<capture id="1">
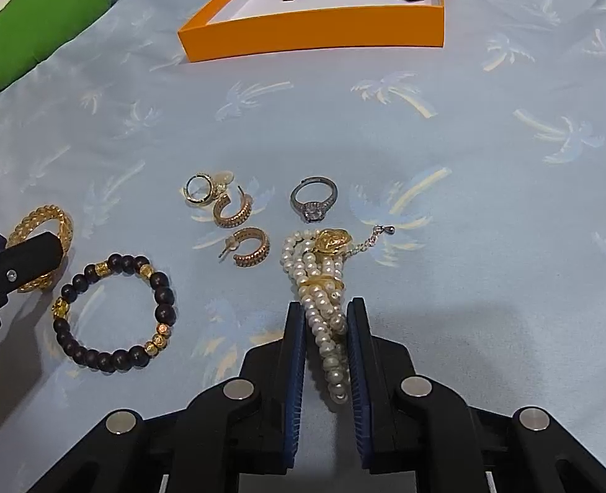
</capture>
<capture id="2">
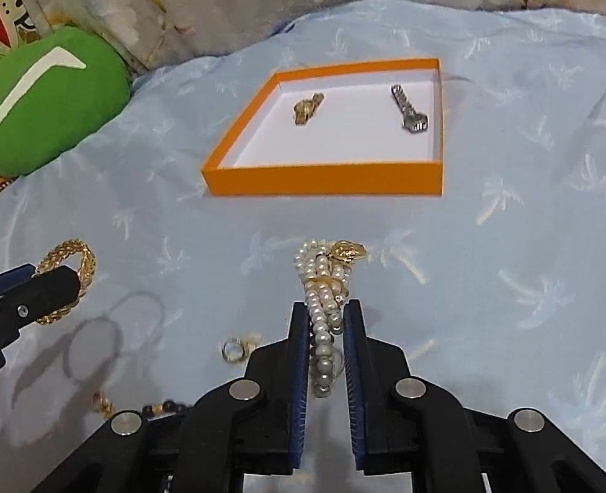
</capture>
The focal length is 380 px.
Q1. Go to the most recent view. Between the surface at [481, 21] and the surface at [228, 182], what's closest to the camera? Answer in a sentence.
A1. The surface at [228, 182] sits closer.

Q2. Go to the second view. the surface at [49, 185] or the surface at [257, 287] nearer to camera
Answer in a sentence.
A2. That's the surface at [257, 287].

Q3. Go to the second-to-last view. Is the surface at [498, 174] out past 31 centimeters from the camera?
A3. No.

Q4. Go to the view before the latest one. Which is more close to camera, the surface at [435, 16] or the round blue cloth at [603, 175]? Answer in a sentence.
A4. The round blue cloth at [603, 175] is closest.

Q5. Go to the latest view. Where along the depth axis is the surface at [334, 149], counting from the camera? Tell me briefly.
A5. Close to 35.4 centimeters.

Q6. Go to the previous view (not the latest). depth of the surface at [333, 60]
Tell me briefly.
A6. Maybe 23.6 centimeters.

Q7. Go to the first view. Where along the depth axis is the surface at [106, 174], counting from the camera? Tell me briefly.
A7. Roughly 21.5 centimeters from the viewpoint.

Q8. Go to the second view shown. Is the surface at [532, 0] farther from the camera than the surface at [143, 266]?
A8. Yes.

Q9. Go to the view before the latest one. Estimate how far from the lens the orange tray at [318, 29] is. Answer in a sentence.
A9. The orange tray at [318, 29] sits about 23.8 centimeters away.

